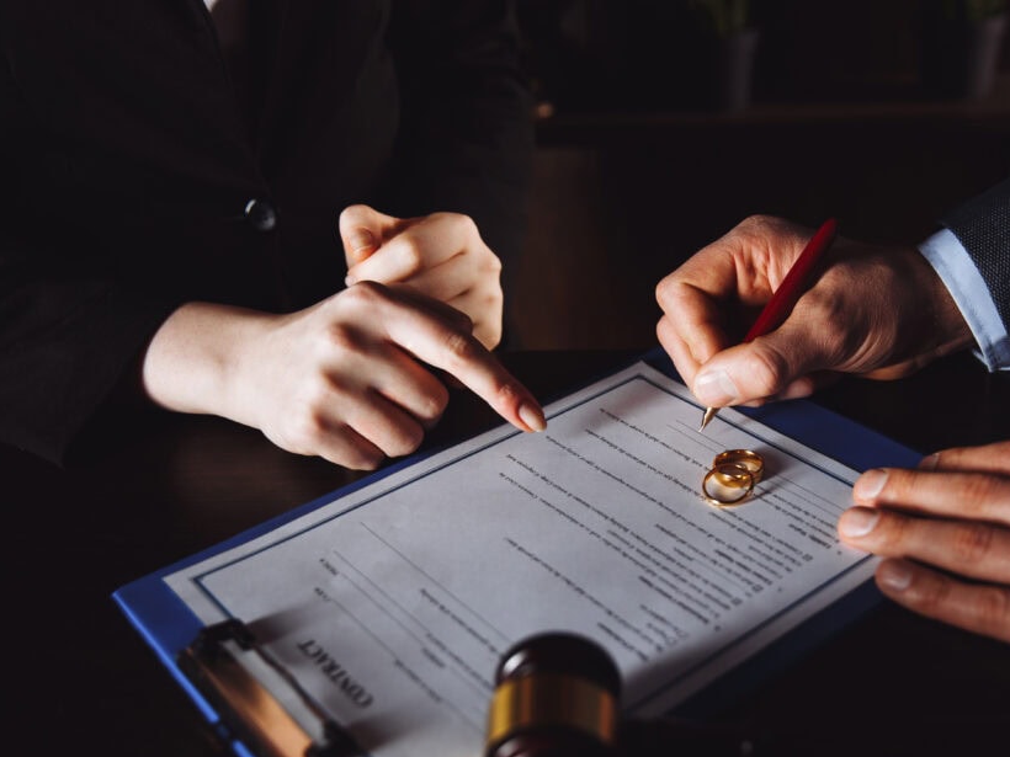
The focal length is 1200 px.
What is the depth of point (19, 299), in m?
0.574
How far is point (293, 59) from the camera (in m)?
0.716
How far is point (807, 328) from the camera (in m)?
0.537
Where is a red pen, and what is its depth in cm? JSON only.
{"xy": [787, 291], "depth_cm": 53.9}
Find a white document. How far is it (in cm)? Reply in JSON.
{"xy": [532, 569], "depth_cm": 45.5}
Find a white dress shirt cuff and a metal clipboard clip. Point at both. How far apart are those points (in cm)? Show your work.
White dress shirt cuff: at (972, 300), depth ≈ 58.9 cm
Metal clipboard clip: at (264, 708), depth ≈ 39.9 cm
Offset across the image ≈ 32.9 cm
Depth offset = 58.9 − 39.9 = 19.0 cm
Total distance = √(offset across the image² + depth offset²) = √(32.9² + 19.0²) = 38.0 cm
